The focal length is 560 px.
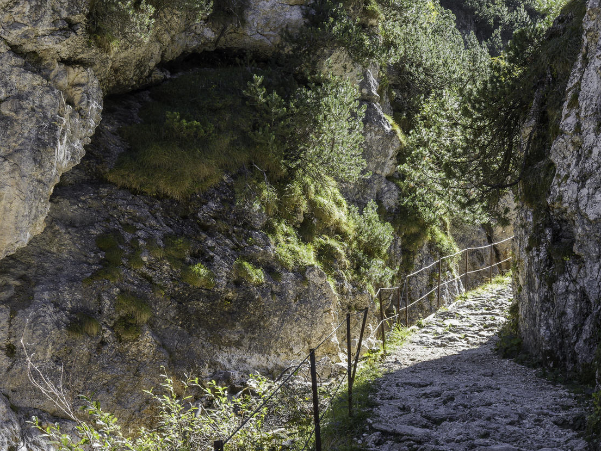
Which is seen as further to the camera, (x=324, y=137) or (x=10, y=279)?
(x=324, y=137)

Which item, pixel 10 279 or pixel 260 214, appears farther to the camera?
pixel 260 214

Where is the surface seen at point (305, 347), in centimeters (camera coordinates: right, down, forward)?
(11, 289, 1333)

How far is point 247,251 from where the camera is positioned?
522 inches

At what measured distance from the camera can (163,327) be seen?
11.4 meters

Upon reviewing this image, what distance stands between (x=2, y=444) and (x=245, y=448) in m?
4.68

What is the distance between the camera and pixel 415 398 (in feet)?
27.5

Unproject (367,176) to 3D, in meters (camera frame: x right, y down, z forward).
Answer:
(1.81, -1.33, 15.45)

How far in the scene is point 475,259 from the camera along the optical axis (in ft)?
73.4

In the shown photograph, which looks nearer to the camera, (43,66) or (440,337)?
(43,66)

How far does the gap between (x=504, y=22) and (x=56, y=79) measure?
109 feet

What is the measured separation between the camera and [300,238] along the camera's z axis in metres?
14.9

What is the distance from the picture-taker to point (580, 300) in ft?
29.9

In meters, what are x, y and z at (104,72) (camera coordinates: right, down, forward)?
(-4.23, -3.29, 11.80)

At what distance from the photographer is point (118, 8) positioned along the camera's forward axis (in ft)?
36.0

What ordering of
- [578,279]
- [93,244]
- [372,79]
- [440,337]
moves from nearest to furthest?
[578,279] → [93,244] → [440,337] → [372,79]

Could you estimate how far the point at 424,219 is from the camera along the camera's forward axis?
19.4 meters

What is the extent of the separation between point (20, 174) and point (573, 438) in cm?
929

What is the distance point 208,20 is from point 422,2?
8.13 m

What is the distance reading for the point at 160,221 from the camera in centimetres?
1265

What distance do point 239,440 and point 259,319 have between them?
606 centimetres

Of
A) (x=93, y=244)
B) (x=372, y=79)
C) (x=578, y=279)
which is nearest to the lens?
(x=578, y=279)

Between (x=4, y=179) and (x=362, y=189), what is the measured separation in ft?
37.2
